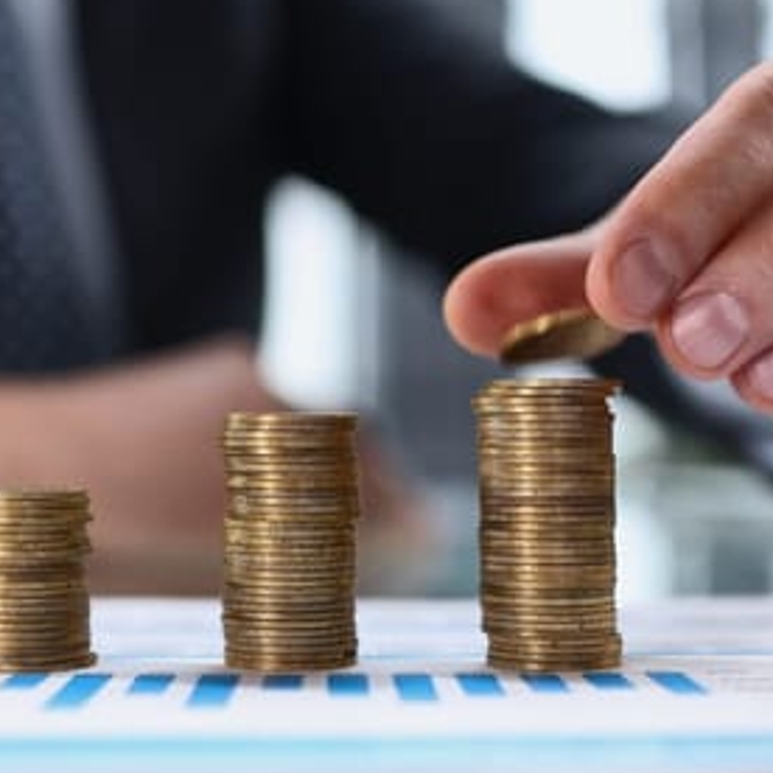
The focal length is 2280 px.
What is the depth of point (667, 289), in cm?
35.5
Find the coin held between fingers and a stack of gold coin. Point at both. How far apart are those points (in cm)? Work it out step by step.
Coin held between fingers: at (558, 337), depth ≈ 38.8 cm
Stack of gold coin: at (547, 525), depth ≈ 34.6 cm
Offset in the image plane ≈ 3.2 cm
Depth offset = 38.8 - 34.6 = 4.2 cm
Distance = √(offset in the image plane² + depth offset²) = √(3.2² + 4.2²) = 5.3 cm
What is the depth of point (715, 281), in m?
0.358
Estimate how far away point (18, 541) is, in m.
0.351
